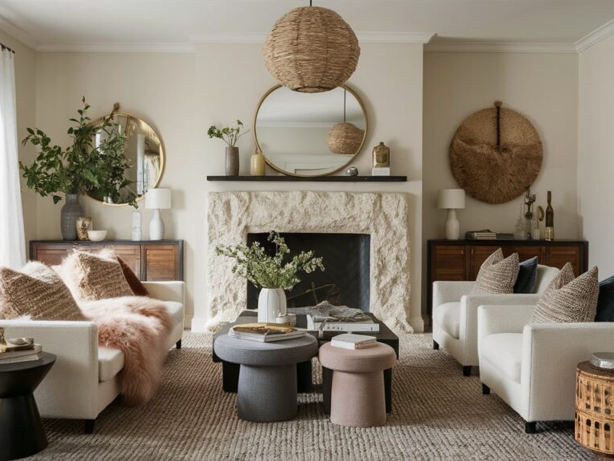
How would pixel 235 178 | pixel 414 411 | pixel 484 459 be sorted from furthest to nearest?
1. pixel 235 178
2. pixel 414 411
3. pixel 484 459

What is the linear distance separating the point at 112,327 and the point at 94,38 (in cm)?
364

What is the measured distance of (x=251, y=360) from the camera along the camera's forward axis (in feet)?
10.0

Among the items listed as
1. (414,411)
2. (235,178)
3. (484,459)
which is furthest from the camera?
(235,178)

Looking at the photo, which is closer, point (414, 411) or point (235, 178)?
point (414, 411)

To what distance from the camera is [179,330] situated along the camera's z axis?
4.60 metres

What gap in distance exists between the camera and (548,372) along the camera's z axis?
9.46 feet

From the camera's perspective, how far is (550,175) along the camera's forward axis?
6.16 metres

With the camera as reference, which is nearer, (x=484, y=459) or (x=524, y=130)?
(x=484, y=459)

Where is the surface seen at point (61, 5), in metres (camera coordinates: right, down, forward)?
(-1.98, -1.82, 4.94)

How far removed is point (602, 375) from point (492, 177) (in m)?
3.68

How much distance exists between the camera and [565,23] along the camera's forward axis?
17.6 feet

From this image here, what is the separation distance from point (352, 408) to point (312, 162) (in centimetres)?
306

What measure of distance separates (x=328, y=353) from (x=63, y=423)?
1.39m

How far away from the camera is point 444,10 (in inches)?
197

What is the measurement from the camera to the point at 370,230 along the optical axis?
5646mm

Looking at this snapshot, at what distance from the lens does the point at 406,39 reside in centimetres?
564

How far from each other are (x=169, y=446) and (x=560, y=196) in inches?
190

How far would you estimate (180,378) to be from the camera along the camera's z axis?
3984mm

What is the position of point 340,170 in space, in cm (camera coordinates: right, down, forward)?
(32, -56, 575)

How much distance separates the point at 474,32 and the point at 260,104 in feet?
6.83

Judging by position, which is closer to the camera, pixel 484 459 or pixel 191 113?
pixel 484 459

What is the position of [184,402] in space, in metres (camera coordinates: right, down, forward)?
(-0.70, 0.98, 3.49)
